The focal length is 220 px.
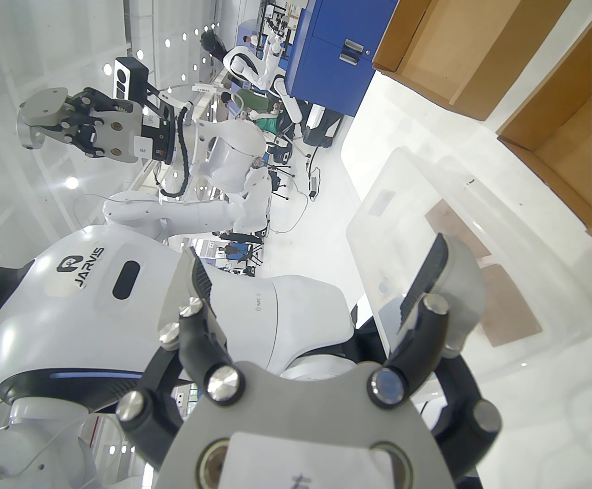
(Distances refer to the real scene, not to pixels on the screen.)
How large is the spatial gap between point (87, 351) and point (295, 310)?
1.136ft

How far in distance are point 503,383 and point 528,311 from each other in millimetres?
91

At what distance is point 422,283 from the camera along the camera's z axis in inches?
3.49

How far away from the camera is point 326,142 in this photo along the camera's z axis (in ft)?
8.425

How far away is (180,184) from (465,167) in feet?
1.398

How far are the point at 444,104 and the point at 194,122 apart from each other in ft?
1.182

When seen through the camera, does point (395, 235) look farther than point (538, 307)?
Yes

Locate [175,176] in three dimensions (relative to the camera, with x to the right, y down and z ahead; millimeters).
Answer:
(-184, -85, 310)

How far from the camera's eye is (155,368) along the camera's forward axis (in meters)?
0.072

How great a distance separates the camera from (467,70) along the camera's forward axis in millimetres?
337

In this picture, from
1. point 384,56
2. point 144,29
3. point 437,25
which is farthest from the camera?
point 144,29

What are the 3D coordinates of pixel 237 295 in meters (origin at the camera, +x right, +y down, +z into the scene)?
(-0.135, 0.126, 0.458)

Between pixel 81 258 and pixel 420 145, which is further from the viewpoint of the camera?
pixel 420 145

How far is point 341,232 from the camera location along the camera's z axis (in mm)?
2031

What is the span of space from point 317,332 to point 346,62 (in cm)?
130.0

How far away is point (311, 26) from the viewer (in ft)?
3.303

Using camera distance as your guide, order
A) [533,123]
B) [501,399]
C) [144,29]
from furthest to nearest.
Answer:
[144,29]
[501,399]
[533,123]

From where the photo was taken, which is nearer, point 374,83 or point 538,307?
point 538,307

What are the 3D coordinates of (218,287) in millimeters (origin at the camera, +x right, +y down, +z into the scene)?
(-174, 107, 451)

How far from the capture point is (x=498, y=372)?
251 mm

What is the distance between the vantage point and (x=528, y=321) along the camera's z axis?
0.764 ft

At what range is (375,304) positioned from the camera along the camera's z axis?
0.352 metres

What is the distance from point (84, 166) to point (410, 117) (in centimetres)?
519.8
